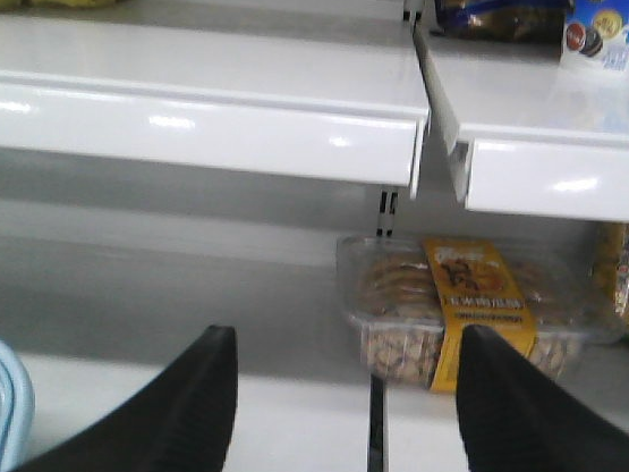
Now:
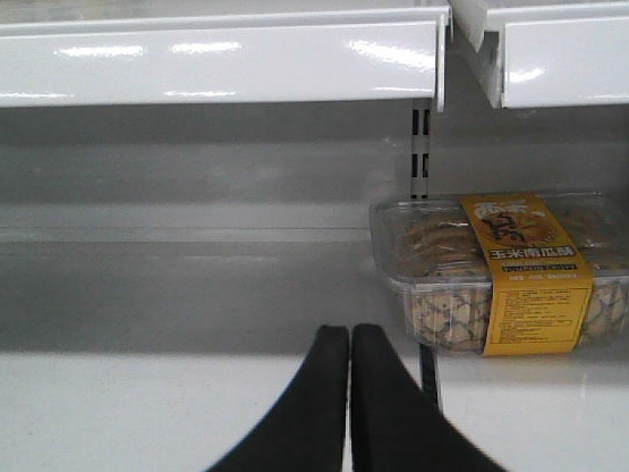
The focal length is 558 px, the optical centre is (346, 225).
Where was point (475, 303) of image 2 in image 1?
[427, 343]
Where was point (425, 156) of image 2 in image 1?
[394, 194]
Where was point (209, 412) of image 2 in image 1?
hidden
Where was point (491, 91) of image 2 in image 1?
[457, 184]
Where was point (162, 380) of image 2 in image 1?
[122, 393]
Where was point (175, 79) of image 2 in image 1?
[177, 145]
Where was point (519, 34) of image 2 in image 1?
[485, 150]
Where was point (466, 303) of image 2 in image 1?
[418, 342]
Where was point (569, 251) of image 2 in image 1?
[517, 304]
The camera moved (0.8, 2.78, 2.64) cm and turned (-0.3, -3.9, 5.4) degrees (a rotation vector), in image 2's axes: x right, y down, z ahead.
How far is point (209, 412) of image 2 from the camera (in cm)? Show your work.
Match in image 1: hidden, so can't triangulate
Estimated depth ≈ 42.7 cm
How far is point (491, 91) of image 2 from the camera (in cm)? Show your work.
Match in image 1: (457, 184)
Lens distortion: small
With the camera's turn undone = (457, 184) rotated by (0.3, 3.9, -5.4) degrees = (492, 168)
Parallax in y = 168 - 91 = 77 px
Pixels from centre = 168 - 225 = -57 px
Depth = (focal length · move down - pixels from centre · move ahead) / parallax = (558 · 2.78 - (-57) · 2.64) / 77 = (1551.24 - (-150.48)) / 77 = 1701.72 / 77 = 22.1 cm
